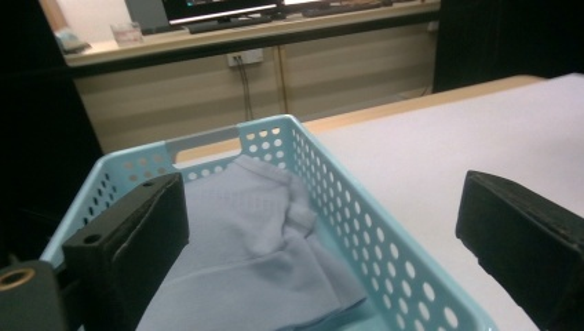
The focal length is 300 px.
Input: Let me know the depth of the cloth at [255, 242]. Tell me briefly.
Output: The cloth at [255, 242] sits about 22.7 centimeters away.
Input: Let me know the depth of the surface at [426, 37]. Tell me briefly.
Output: The surface at [426, 37] sits about 171.2 centimeters away.
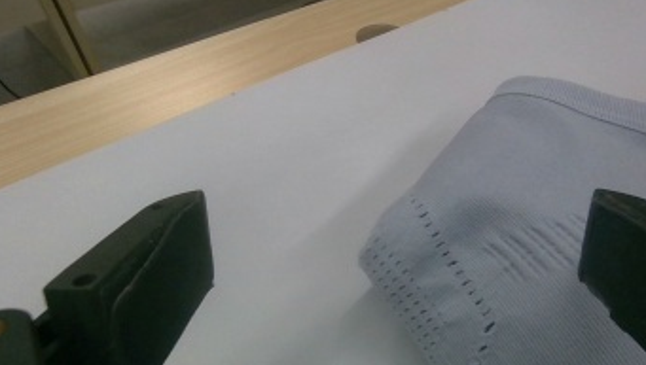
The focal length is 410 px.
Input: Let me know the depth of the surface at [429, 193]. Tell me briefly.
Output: The surface at [429, 193] sits about 14.1 centimeters away.
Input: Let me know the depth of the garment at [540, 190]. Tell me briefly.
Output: The garment at [540, 190] sits about 13.1 centimeters away.
